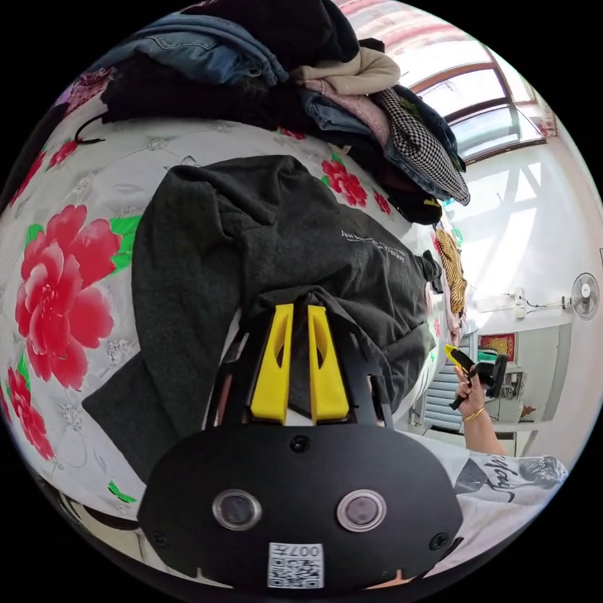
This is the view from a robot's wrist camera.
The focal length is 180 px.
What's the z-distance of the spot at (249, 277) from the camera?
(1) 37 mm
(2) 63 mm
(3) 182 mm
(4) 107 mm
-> (3)
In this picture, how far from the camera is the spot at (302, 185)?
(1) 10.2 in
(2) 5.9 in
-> (1)
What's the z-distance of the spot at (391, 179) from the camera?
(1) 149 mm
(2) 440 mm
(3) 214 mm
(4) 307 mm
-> (2)
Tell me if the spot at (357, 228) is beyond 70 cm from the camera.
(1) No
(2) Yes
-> (1)
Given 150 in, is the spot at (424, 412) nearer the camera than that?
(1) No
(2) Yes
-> (2)
